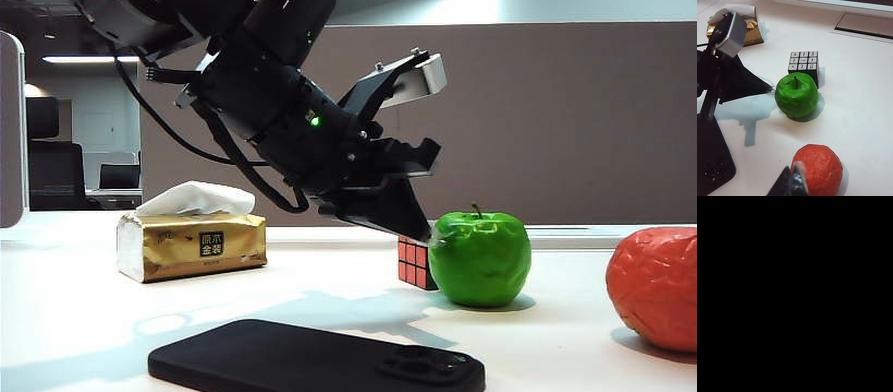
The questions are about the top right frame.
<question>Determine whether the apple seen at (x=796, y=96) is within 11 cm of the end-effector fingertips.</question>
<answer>No</answer>
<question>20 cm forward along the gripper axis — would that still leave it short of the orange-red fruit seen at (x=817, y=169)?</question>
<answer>No</answer>
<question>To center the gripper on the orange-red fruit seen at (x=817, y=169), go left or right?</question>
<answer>Right</answer>
